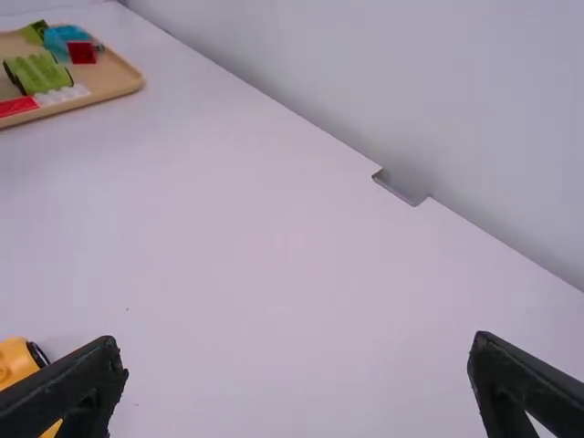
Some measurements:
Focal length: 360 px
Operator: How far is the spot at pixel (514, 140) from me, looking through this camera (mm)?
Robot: 348 millimetres
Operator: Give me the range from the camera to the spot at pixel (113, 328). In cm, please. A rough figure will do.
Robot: 27 centimetres
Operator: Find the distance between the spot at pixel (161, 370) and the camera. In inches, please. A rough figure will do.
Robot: 10 inches
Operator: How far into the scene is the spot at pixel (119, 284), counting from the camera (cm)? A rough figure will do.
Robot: 30 centimetres
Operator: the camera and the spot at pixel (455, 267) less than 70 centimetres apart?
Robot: yes
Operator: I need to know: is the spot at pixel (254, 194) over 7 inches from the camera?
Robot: yes
